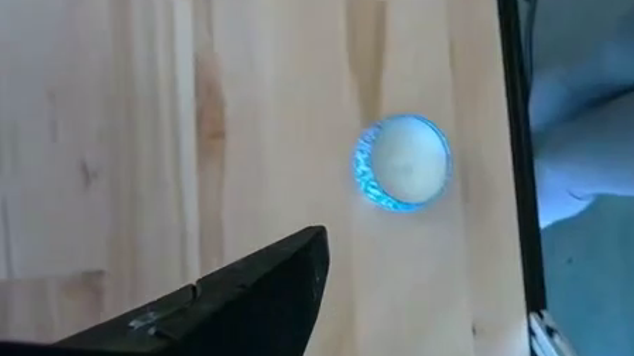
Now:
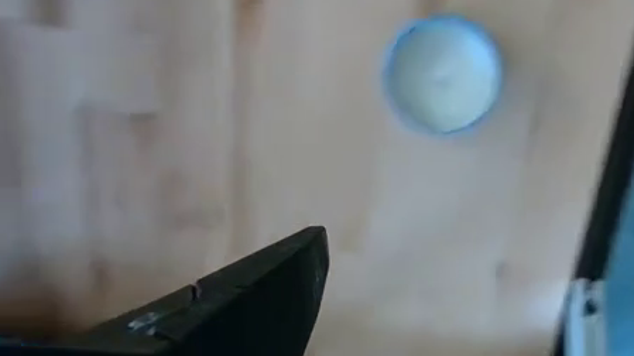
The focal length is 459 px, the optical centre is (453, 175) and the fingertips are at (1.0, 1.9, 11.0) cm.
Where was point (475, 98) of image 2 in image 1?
[434, 175]
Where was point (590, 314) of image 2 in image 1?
[553, 335]
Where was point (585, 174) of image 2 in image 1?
[510, 232]
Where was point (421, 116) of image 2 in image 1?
[398, 196]
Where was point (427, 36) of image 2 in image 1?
[391, 131]
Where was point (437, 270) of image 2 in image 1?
[423, 348]
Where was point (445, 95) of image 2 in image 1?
[410, 176]
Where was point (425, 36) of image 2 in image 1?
[389, 131]
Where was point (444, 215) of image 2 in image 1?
[418, 292]
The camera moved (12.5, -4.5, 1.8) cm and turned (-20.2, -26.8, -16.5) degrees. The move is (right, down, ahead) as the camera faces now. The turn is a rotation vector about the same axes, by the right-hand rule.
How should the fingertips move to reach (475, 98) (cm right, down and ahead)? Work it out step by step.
In image 1: (434, 175)
Lens distortion: small
Without the rotation = (434, 175) rotated by (20.2, 26.8, 16.5) degrees = (695, 25)
Disparity in x = 695 - 475 = 220 px
Pixels from centre = 695 - 453 = 242 px
Depth = (focal length · move right - pixels from centre · move ahead) / disparity = (459 · 12.5 - 242 · 1.8) / 220 = (5737.5 - 435.6) / 220 = 5301.9 / 220 = 24.1 cm
Right of the camera = (x - centre x) · depth / focal length = (475 - 453) · 24.1 / 459 = 1.2 cm
Down from the camera = (y - centre y) · depth / focal length = (98 - 175) · 24.1 / 459 = -4.0 cm
From the fingertips = (right, down, depth) - fingertips = (1.2, -4.0, 24.1) - (1.0, 1.9, 11.0) = (0.2, -5.9, 13.1) cm
If I closed now, would that point be between the fingertips? no
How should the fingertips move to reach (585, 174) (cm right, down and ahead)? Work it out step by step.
In image 1: (510, 232)
Lens distortion: small
Without the rotation = (510, 232) rotated by (20.2, 26.8, 16.5) degrees = (765, 116)
Disparity in x = 765 - 585 = 180 px
Pixels from centre = 765 - 453 = 312 px
Depth = (focal length · move right - pixels from centre · move ahead) / disparity = (459 · 12.5 - 312 · 1.8) / 180 = (5737.5 - 561.6) / 180 = 5175.9 / 180 = 28.8 cm
Right of the camera = (x - centre x) · depth / focal length = (585 - 453) · 28.8 / 459 = 8.3 cm
Down from the camera = (y - centre y) · depth / focal length = (174 - 175) · 28.8 / 459 = -0.1 cm
From the fingertips = (right, down, depth) - fingertips = (8.3, -0.1, 28.8) - (1.0, 1.9, 11.0) = (7.3, -2.0, 17.8) cm
If I closed now, would that point be between the fingertips? no
